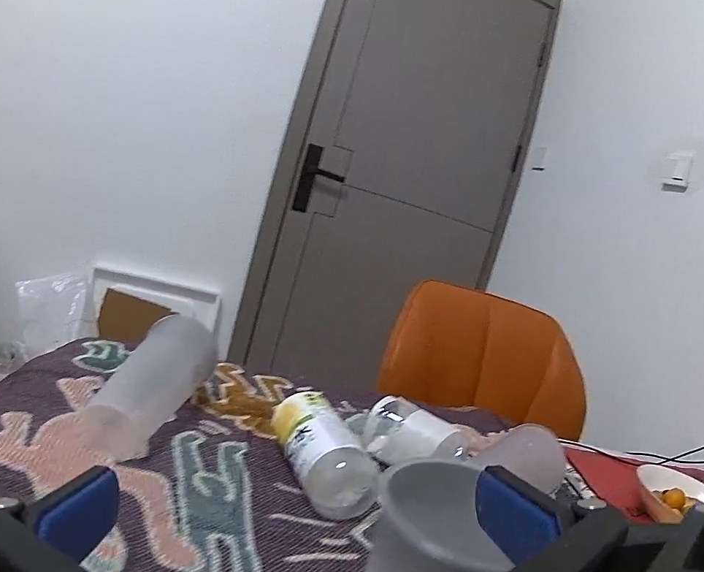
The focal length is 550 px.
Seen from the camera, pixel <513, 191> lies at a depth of 200.5 centimeters.
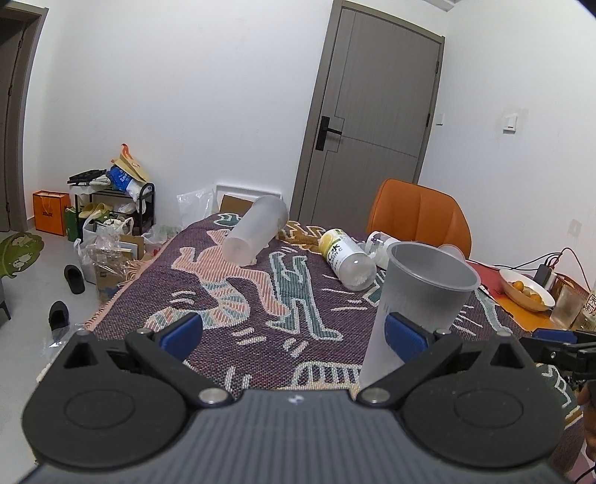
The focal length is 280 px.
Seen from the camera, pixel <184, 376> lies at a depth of 6.6 centimeters.
